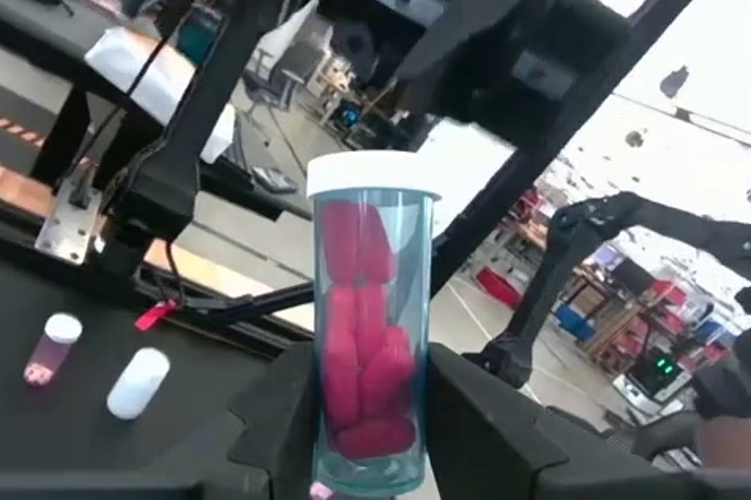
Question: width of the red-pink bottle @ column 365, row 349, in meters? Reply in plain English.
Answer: Edge to edge, the red-pink bottle @ column 365, row 349 spans 0.022 meters.

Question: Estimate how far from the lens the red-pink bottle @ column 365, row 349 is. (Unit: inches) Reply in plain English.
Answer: Relative to the camera, the red-pink bottle @ column 365, row 349 sits at a depth of 3.7 inches.

